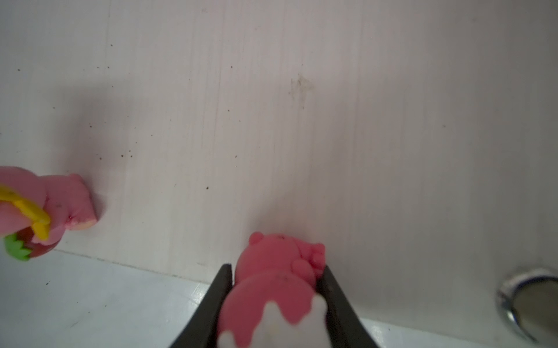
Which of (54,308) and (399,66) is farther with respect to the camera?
(54,308)

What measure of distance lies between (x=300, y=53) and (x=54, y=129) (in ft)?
0.586

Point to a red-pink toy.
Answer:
(280,255)

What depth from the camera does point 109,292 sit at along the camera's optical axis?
20.5 cm

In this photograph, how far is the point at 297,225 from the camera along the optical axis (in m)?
0.103

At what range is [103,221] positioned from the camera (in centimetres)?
12.8

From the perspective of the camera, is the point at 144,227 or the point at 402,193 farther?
the point at 144,227

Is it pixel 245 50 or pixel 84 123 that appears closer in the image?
pixel 245 50

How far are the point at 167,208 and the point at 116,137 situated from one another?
57mm

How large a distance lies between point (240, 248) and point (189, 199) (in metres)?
0.040

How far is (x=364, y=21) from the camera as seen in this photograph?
0.329 feet

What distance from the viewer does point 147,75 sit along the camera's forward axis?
12.5cm

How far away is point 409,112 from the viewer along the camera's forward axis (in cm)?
9.5

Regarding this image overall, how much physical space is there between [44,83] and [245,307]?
0.206 m

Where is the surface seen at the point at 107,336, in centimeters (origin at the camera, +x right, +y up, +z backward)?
(-17.2, -16.6, -20.3)

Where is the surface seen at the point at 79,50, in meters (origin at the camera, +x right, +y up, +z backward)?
(-0.137, 0.077, -0.138)

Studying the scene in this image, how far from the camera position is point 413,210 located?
0.305 feet

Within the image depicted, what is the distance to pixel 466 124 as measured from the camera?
0.090 m
